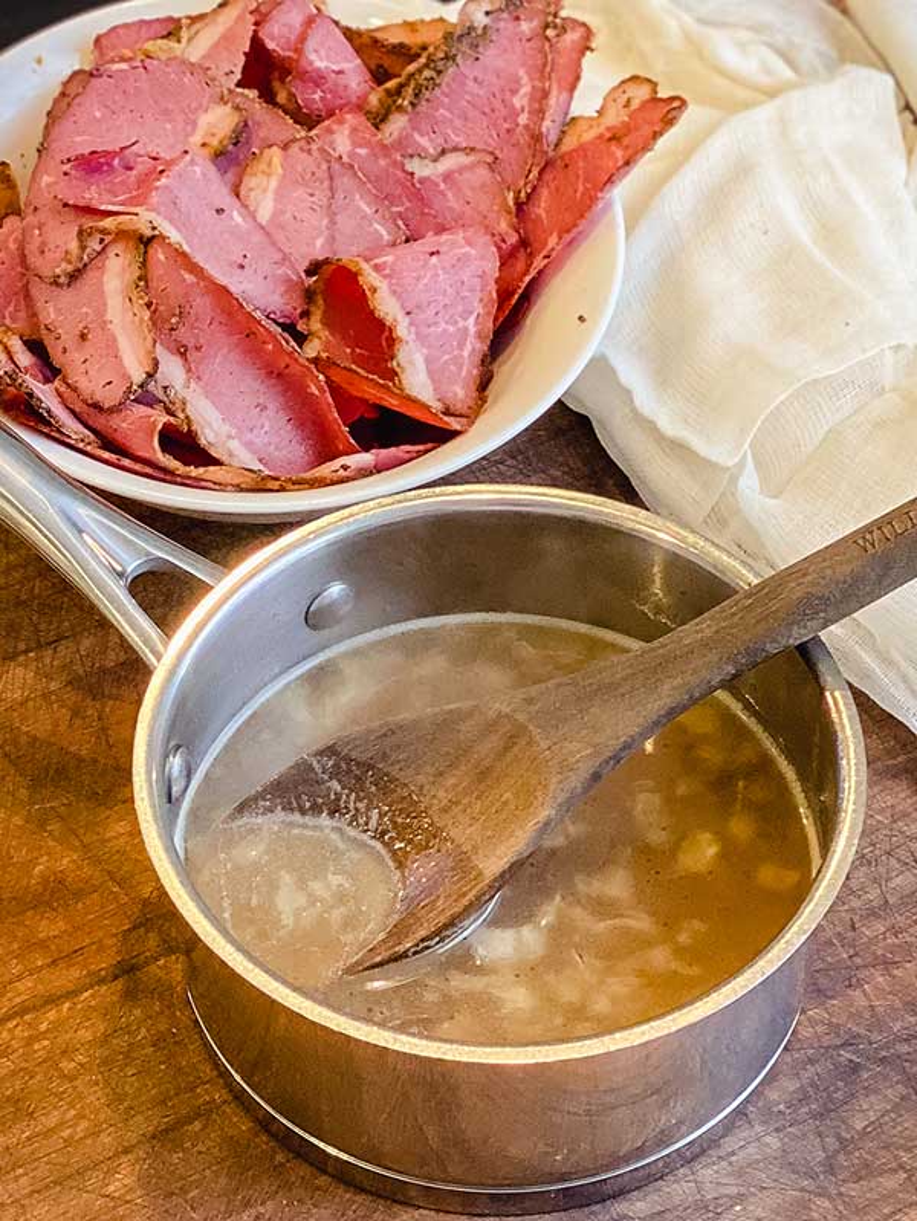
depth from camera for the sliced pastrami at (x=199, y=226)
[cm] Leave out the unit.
59.7
